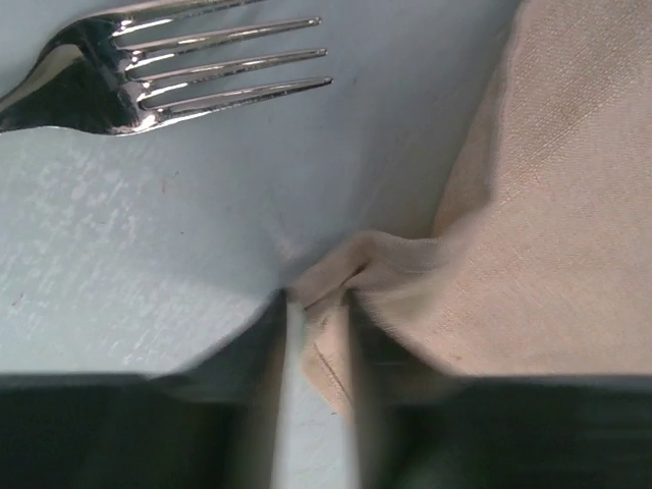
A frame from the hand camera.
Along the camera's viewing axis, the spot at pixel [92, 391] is 0.033 metres out.
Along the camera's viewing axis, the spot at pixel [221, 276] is 0.140 metres out.
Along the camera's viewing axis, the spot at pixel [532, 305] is 0.191 metres out.
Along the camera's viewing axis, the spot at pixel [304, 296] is 0.151 metres out.
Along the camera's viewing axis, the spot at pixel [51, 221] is 0.116 metres out.
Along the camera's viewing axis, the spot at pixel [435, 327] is 0.181 metres out.
